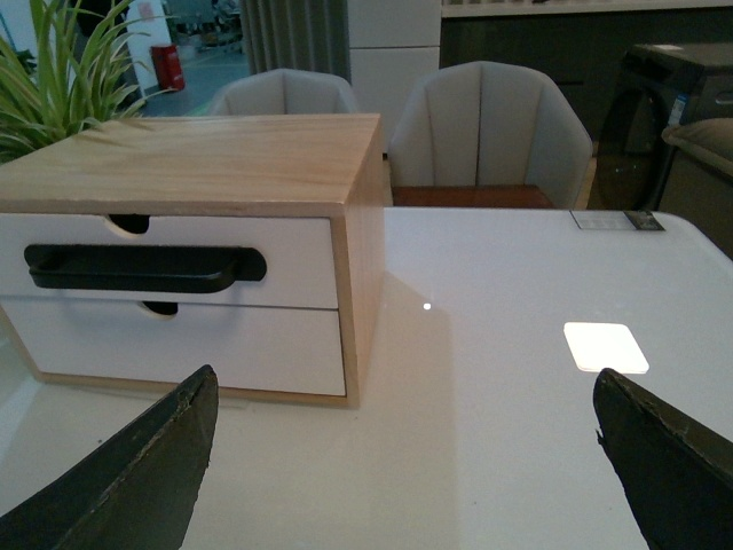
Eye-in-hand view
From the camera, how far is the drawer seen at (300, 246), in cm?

Around 33.6 centimeters

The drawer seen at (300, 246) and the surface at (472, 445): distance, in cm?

Around 23.4 centimeters

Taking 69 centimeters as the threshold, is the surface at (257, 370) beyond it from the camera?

No

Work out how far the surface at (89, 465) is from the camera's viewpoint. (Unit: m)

Around 0.069 meters

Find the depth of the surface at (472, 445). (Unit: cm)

Around 40.6 centimeters

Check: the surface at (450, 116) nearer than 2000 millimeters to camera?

Yes

